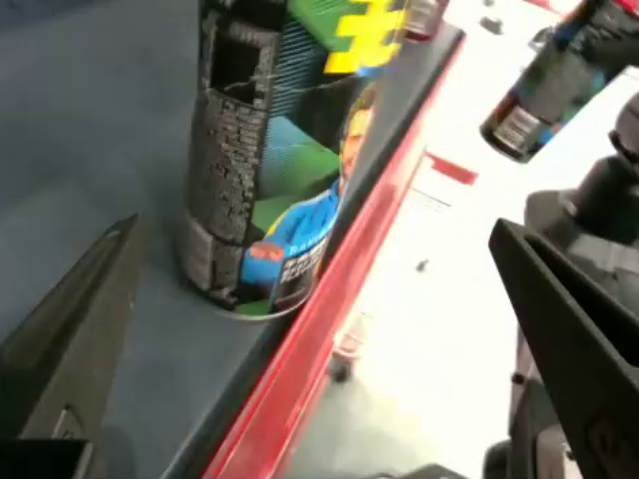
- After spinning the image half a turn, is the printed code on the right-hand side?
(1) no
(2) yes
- (1) no
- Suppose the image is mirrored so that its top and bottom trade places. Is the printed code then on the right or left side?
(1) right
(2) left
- (1) right
